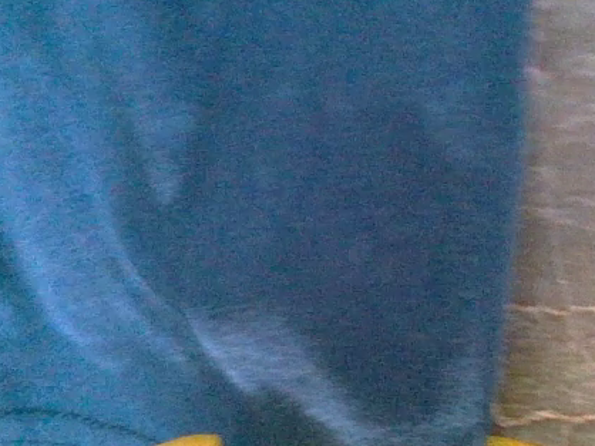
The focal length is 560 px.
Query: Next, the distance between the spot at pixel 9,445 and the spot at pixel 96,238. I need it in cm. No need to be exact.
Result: ~5 cm
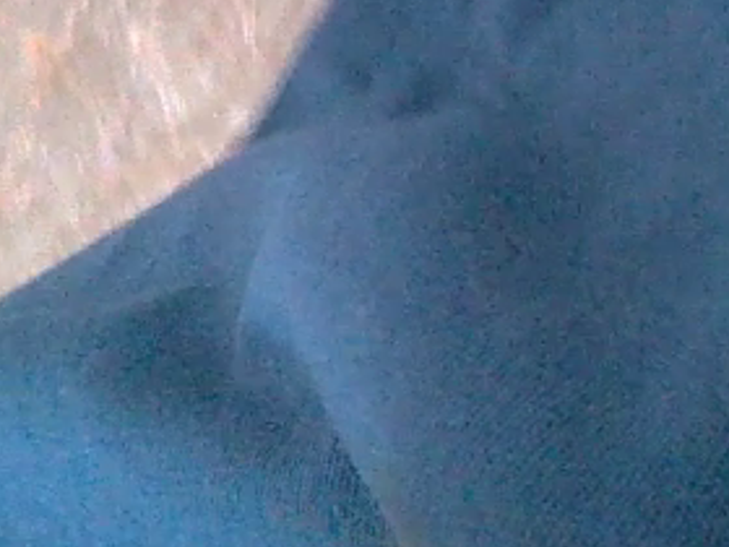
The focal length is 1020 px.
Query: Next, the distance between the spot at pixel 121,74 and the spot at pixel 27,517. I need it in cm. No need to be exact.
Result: ~26 cm
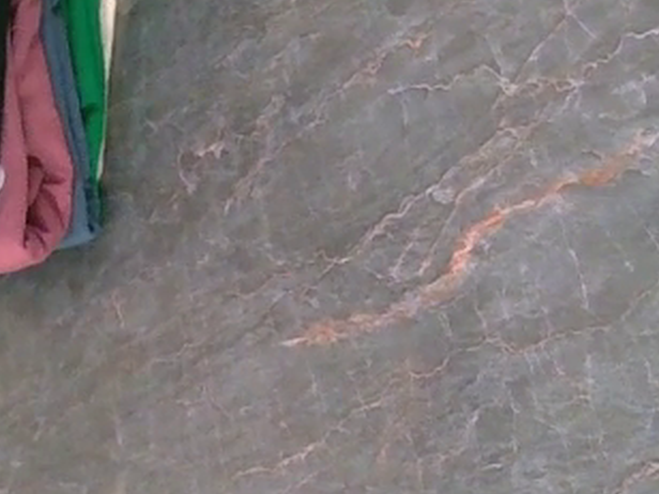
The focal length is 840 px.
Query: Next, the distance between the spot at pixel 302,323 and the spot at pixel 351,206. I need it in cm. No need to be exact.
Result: ~6 cm
